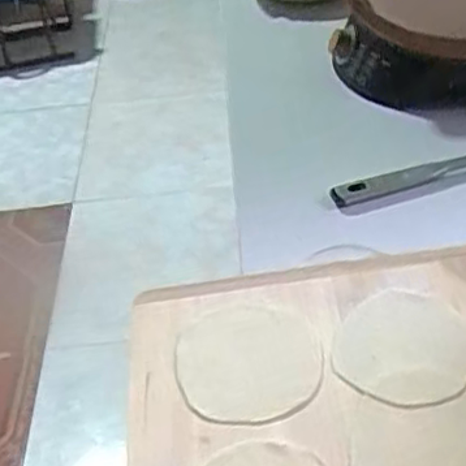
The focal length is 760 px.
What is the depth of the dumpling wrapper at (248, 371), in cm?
56.4
